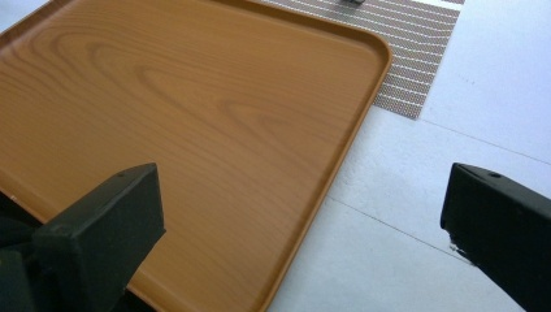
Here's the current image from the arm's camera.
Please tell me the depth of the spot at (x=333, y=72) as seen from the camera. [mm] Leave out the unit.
246

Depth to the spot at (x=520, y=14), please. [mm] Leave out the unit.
269

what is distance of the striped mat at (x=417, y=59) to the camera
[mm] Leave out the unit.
251

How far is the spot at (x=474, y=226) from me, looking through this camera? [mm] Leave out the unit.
81

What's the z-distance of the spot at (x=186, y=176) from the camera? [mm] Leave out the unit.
206

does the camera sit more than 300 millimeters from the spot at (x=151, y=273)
no

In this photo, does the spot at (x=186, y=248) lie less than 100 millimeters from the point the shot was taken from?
no

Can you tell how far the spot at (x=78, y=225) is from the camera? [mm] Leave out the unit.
56

